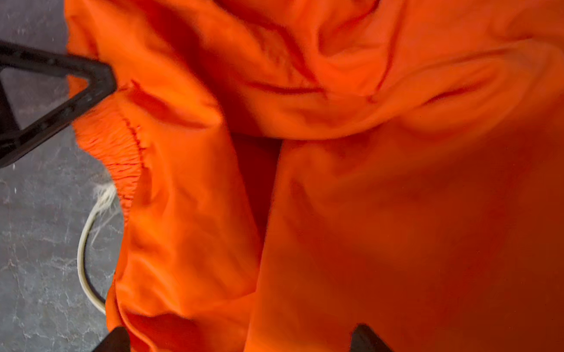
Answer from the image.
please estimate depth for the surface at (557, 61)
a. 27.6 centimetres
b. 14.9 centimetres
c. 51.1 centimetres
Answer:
b.
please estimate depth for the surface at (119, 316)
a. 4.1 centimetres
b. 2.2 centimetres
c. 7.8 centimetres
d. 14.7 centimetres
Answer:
d.
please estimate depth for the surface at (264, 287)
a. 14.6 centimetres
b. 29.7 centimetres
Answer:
a.
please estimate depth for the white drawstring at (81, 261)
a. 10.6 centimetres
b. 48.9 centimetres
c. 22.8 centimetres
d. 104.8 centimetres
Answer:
c.
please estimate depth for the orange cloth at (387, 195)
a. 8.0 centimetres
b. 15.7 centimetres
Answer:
b.
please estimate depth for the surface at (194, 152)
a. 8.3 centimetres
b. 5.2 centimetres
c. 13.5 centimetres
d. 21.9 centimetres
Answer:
c.
